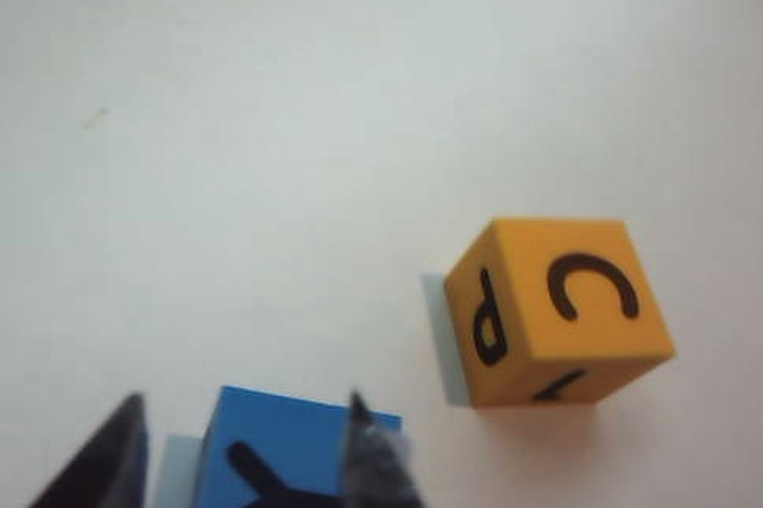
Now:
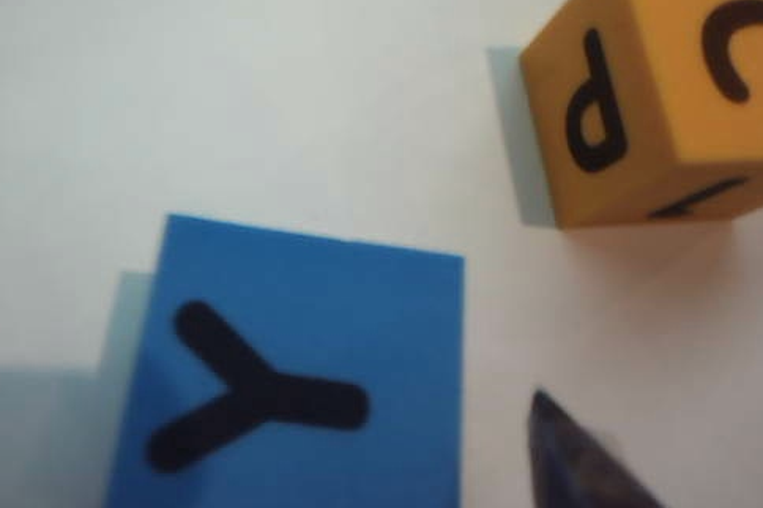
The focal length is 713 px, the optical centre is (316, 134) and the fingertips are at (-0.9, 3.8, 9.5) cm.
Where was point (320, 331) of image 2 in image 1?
[313, 462]
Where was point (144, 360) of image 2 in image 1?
[207, 479]
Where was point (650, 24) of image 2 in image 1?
[514, 269]
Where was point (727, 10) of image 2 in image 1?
[562, 260]
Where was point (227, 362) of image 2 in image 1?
[258, 480]
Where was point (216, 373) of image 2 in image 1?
[252, 486]
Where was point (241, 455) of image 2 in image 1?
out of view
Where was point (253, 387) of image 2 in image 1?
[273, 496]
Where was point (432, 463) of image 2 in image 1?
out of view
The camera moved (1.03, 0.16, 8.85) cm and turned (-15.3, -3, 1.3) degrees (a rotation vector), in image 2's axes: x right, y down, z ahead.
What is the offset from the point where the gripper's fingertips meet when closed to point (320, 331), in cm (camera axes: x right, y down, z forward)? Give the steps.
Match in image 1: (313, 462)
Lens distortion: small
Without the rotation = (313, 462) rotated by (15.3, 3, -1.3) degrees = (354, 252)
Parallax in y = 252 - 331 = -79 px
Pixels from centre = 252 - 134 = 118 px
Depth = (focal length × move down - pixels from centre × move ahead) / parallax = (713 × 0.16 - 118 × 8.85) / (-79) = (114.08 - 1044.3) / (-79) = -930.22 / (-79) = 11.8 cm
Right of the camera = (x - centre x) × depth / focal length = (320 - 316) × 11.8 / 713 = 0.1 cm
Down from the camera = (y - centre y) × depth / focal length = (331 - 134) × 11.8 / 713 = 3.3 cm
From the fingertips = (right, down, depth) - fingertips = (0.1, 3.3, 11.8) - (-0.9, 3.8, 9.5) = (1.0, -0.5, 2.3) cm
If I closed now, would that point be between the fingertips? no
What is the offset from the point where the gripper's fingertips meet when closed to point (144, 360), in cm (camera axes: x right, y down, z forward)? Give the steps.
Match in image 1: (207, 479)
Lens distortion: small
Without the rotation = (207, 479) rotated by (15.3, 3, -1.3) degrees = (258, 267)
Parallax in x = 258 - 144 = 114 px
Pixels from centre = 258 - 316 = -58 px
Depth = (focal length × move right - pixels from centre × move ahead) / parallax = (713 × 1.03 - (-58) × 8.85) / 114 = (734.39 - (-513.3)) / 114 = 1247.69 / 114 = 10.9 cm
Right of the camera = (x - centre x) × depth / focal length = (144 - 316) × 10.9 / 713 = -2.6 cm
Down from the camera = (y - centre y) × depth / focal length = (360 - 134) × 10.9 / 713 = 3.5 cm
From the fingertips = (right, down, depth) - fingertips = (-2.6, 3.5, 10.9) - (-0.9, 3.8, 9.5) = (-1.7, -0.3, 1.4) cm
If I closed now, would that point be between the fingertips? maybe
